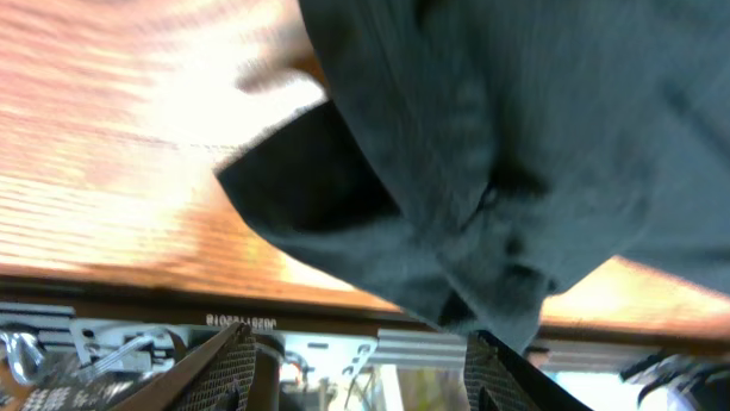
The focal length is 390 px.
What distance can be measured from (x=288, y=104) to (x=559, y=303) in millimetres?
281

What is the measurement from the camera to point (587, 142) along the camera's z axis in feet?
0.65

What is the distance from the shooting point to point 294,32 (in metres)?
0.15

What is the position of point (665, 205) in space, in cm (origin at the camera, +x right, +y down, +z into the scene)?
(19.1, 0.0, 24.4)

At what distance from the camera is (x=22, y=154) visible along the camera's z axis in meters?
0.18

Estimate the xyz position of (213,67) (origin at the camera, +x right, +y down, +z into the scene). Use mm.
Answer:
(-62, -57, 159)

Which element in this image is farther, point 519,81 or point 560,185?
point 560,185

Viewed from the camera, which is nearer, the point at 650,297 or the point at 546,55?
the point at 546,55

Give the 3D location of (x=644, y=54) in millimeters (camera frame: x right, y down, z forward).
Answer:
(126, -68, 173)

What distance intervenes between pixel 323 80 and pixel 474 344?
0.12 meters

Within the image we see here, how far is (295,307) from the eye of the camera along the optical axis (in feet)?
0.95

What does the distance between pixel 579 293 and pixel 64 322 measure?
373 mm

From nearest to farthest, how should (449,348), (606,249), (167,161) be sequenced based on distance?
(167,161) → (606,249) → (449,348)

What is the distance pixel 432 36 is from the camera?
155 mm

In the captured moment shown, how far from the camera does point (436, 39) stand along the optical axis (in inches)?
6.15

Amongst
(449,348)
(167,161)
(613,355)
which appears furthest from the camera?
(613,355)

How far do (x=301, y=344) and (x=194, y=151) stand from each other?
166 millimetres

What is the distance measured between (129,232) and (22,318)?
9.4 cm

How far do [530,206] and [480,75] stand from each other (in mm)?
75

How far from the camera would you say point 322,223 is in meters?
0.19

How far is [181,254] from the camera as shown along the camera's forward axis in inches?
9.34

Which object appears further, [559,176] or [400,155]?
[559,176]

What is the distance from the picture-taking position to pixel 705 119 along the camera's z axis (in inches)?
7.98
